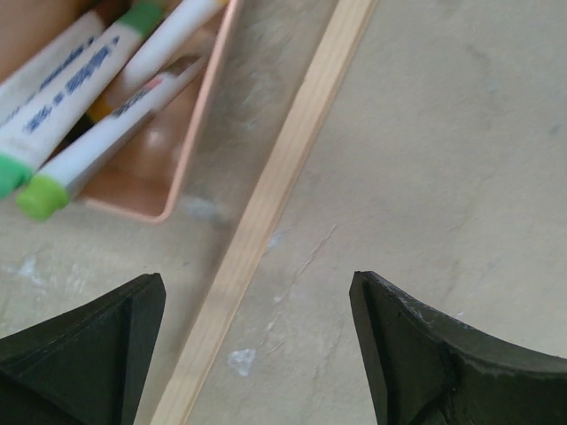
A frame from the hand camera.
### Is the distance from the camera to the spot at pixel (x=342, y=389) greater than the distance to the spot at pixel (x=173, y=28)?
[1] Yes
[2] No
[1]

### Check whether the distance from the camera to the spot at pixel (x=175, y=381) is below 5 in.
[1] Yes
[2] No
[2]

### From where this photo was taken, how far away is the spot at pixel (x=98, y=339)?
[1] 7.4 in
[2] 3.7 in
[2]

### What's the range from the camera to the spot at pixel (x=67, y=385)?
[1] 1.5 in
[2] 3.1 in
[2]

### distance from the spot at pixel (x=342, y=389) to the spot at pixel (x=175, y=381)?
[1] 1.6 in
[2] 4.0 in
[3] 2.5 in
[2]

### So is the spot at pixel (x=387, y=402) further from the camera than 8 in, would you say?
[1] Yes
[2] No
[2]

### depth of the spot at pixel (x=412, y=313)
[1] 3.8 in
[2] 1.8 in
[1]

